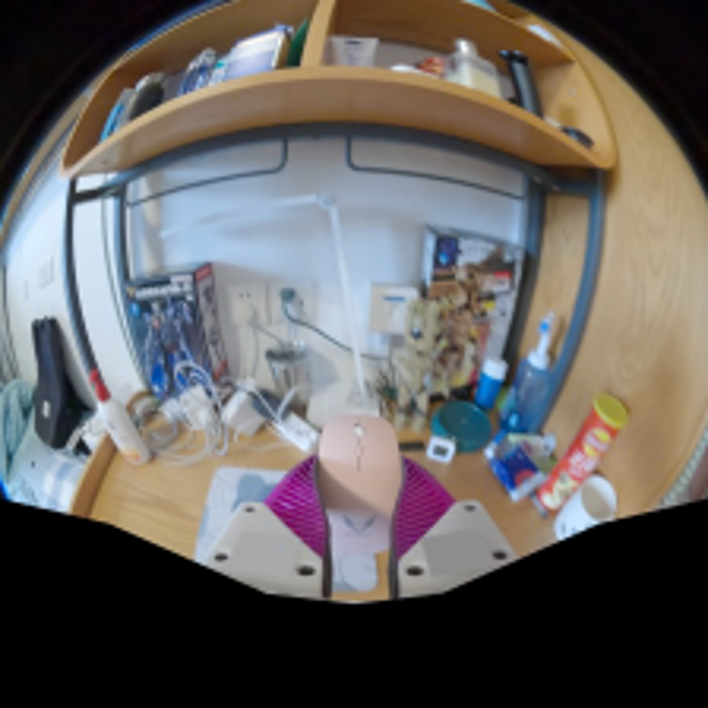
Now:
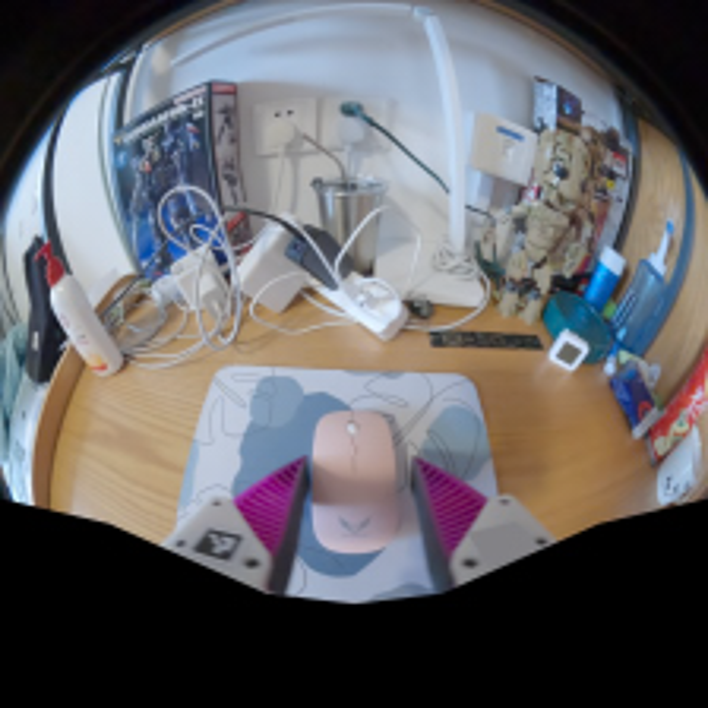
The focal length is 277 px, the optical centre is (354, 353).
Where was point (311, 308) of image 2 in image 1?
[269, 434]
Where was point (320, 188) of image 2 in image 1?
[271, 359]
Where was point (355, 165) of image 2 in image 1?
[294, 333]
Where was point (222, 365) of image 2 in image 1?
[219, 466]
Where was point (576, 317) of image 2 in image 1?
[455, 421]
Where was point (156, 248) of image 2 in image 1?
[164, 379]
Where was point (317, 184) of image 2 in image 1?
[269, 356]
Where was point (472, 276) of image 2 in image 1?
[373, 406]
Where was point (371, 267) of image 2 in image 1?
[305, 405]
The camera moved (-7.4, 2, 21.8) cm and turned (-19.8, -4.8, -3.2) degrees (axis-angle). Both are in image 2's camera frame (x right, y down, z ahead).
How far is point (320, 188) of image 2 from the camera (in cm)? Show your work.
Same point in image 1: (271, 359)
Lens distortion: too large to triangulate
Depth by eye ≈ 27.9 cm
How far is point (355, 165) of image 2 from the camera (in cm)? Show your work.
Same point in image 1: (294, 333)
Lens distortion: too large to triangulate
Depth by eye ≈ 32.1 cm
